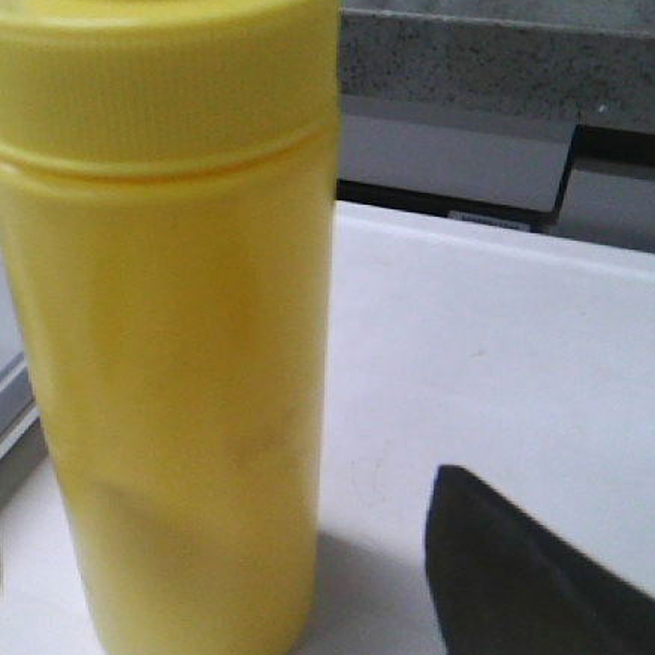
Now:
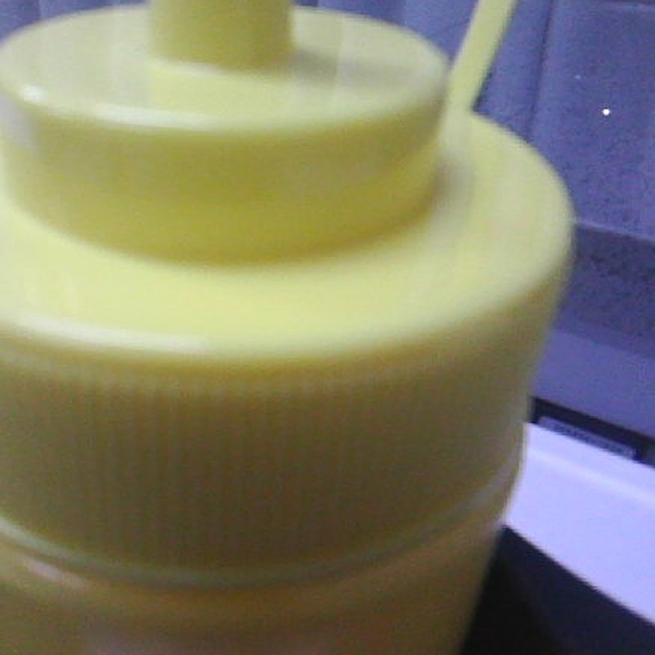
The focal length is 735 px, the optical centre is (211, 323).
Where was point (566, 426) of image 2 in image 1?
[470, 216]
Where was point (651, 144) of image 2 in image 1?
out of view
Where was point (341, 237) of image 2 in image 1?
out of view
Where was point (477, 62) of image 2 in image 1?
out of view
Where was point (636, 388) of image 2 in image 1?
[523, 167]
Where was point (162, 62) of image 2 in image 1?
out of view
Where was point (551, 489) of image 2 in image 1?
[459, 260]
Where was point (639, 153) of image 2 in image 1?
out of view
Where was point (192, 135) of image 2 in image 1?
out of view
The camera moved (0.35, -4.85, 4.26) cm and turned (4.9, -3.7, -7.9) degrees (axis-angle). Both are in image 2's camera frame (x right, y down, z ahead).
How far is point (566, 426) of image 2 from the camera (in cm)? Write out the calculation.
In image 1: (470, 216)
Lens distortion: small
With the camera's turn undone = (470, 216) rotated by (-4.9, 3.7, 7.9) degrees = (531, 318)
Disparity in y = 318 - 426 = -108 px
Pixels from centre = 318 - 323 = -5 px
Depth = (focal length * move down - pixels from centre * move ahead) / disparity = (735 * (-4.85) - (-5) * 4.26) / (-108) = (-3564.75 - (-21.3)) / (-108) = -3543.45 / (-108) = 32.8 cm
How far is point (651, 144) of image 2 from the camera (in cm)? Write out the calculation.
In image 1: out of view, so can't triangulate
Depth by eye: about 36.1 cm
